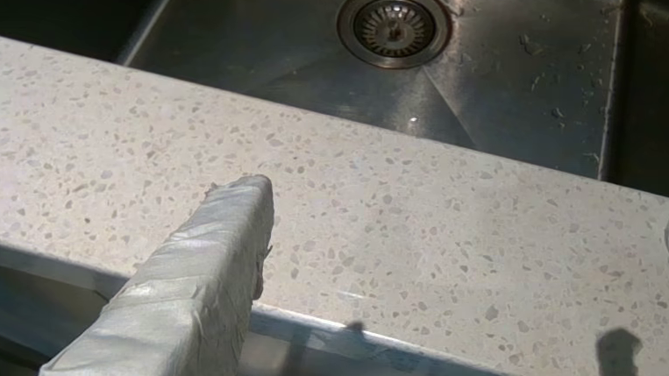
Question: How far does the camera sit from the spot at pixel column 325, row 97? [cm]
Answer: The spot at pixel column 325, row 97 sits about 55.4 cm away.

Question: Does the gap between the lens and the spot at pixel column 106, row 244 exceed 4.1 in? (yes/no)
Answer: Yes.

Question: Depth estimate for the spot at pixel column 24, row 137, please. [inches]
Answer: The spot at pixel column 24, row 137 sits about 10.9 in away.

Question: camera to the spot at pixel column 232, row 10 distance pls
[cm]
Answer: It's about 62.5 cm away.

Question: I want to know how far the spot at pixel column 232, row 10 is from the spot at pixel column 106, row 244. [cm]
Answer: I'd say 43.4 cm.

